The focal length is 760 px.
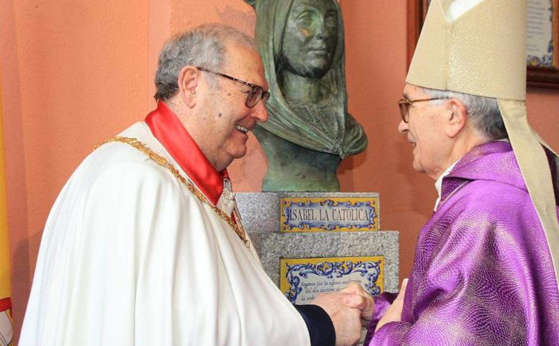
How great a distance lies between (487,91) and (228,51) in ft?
2.42

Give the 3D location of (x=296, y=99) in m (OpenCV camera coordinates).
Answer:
(0.07, -0.29, 2.99)

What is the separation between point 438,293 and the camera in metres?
1.74

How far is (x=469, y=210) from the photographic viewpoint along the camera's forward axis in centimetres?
177

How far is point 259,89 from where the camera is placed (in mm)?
2197

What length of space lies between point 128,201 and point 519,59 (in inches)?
41.3

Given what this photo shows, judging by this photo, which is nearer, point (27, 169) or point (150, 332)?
point (150, 332)

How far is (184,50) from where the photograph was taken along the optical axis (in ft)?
7.09

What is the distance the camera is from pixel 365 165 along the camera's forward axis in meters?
3.96

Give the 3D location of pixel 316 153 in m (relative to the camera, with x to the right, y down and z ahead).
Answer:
(0.14, -0.08, 2.95)

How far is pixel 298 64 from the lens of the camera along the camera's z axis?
2.95 metres

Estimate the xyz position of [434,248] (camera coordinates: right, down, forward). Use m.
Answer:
(0.37, 0.18, 1.81)

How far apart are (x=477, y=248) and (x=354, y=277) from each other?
119 centimetres

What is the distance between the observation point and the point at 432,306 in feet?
5.68

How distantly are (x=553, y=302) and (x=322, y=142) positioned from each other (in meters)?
1.33

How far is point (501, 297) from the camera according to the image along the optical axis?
1699mm

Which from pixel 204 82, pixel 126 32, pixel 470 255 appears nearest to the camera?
pixel 470 255

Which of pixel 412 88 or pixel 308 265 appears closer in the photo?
pixel 412 88

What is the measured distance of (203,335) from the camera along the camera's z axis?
5.81 ft

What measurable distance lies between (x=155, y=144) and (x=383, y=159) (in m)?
2.14

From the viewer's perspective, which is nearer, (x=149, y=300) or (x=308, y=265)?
(x=149, y=300)

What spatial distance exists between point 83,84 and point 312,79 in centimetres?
105

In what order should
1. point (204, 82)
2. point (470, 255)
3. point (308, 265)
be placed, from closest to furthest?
point (470, 255) < point (204, 82) < point (308, 265)
